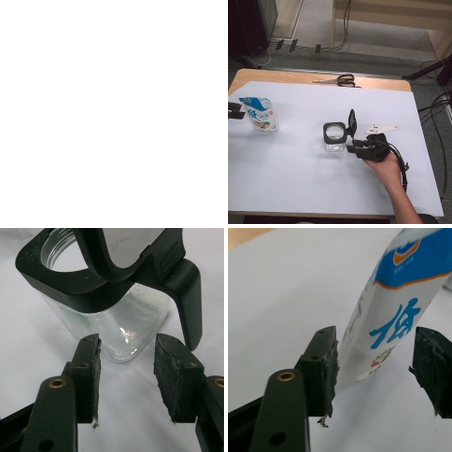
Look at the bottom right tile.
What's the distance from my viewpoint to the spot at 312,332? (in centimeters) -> Somewhere near 24.4 cm.
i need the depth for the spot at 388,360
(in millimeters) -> Around 240 mm.
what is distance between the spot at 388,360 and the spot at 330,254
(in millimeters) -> Around 190 mm.
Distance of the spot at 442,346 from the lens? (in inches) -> It's roughly 3.3 in from the lens.
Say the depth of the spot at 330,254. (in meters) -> The spot at 330,254 sits about 0.318 m away.
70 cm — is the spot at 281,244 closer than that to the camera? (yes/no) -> Yes
